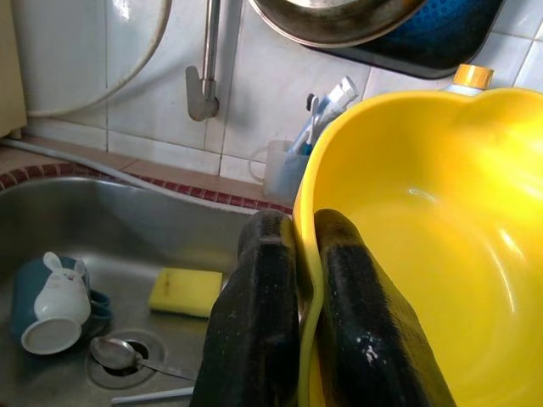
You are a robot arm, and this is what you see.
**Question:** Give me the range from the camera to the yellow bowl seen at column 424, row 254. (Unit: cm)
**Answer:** 15.1 cm

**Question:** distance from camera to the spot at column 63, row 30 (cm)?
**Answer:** 48.7 cm

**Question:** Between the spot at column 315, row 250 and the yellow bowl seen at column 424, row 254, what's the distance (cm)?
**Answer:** 9.4 cm

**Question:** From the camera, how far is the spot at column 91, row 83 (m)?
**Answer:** 0.512 m

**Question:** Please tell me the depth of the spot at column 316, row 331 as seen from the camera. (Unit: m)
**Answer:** 0.070 m

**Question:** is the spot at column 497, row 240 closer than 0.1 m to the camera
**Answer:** nope

